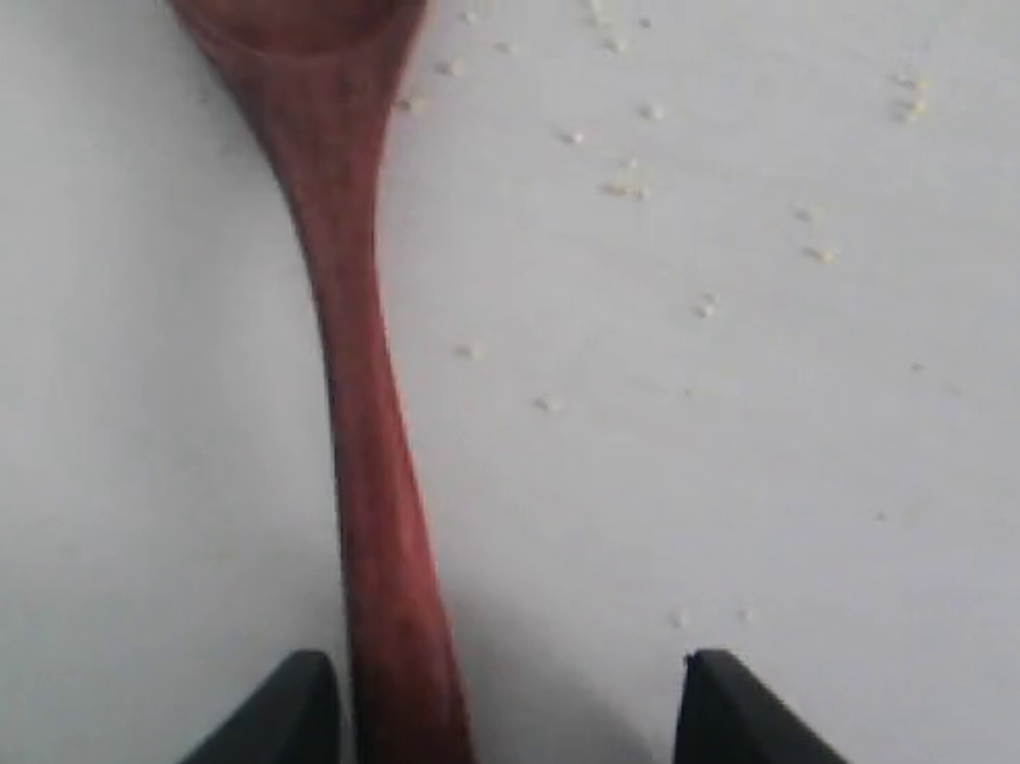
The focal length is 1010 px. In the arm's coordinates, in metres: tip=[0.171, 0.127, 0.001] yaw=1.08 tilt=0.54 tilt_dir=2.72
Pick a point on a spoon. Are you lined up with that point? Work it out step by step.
Spoon: pixel (310, 71)
Going straight down, the gripper lands at: (513, 714)
Gap right in the image ≈ -0.029 m
Gap up in the image ≈ 0.089 m
Image right, in the arm's axes = (cos(yaw), sin(yaw)) = (cos(1.08), sin(1.08)) = (0.471, 0.882)
Image up, in the arm's axes = (-sin(yaw), cos(yaw)) = (-0.882, 0.471)
Move = gap right · image right + gap up · image up = -0.029 · (0.471, 0.882) + 0.089 · (-0.882, 0.471) = (-0.092, 0.016) m
Goal = tip + move = (0.171, 0.127) + (-0.092, 0.016) = (0.079, 0.143) m
Length of the move = √((-0.092)² + 0.016²) = 0.093 m
Lined up (within 0.02 m)? 0.093 ≥ 0.02, so no
